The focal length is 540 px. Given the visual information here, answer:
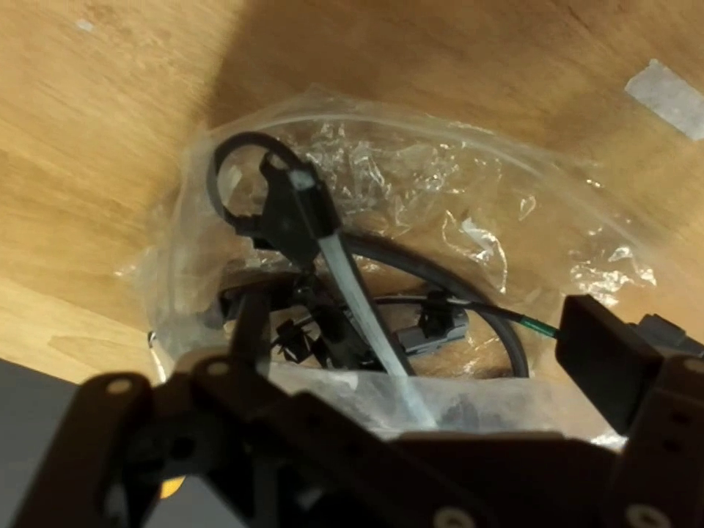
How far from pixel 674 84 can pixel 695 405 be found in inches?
5.57

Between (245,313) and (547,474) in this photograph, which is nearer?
(547,474)

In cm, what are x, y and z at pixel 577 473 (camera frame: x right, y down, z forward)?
(3.6, 3.4, 8.9)

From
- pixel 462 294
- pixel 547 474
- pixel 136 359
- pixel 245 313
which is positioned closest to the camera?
pixel 547 474

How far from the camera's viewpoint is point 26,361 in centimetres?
29.5

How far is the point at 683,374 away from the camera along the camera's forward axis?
117 millimetres

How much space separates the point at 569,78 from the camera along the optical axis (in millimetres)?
194

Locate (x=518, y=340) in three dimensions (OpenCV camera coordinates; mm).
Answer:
(86, 40, 283)

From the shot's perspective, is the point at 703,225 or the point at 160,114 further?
the point at 703,225

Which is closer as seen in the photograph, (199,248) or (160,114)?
(160,114)

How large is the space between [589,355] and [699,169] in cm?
11.9

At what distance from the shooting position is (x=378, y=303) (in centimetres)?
26.1

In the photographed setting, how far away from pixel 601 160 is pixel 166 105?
0.168 m

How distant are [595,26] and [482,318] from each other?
0.464 ft

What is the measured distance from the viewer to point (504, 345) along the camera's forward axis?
28.8cm

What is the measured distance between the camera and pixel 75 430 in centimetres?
9.1

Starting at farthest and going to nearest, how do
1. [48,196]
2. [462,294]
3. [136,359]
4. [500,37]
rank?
1. [136,359]
2. [462,294]
3. [48,196]
4. [500,37]

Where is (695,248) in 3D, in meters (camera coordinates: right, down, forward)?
(0.150, -0.007, 0.245)

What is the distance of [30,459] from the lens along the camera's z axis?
365mm

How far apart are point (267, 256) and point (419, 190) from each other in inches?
2.83

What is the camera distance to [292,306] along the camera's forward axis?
10.07 inches

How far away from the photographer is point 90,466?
0.083m

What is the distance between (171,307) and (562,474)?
20.0 cm
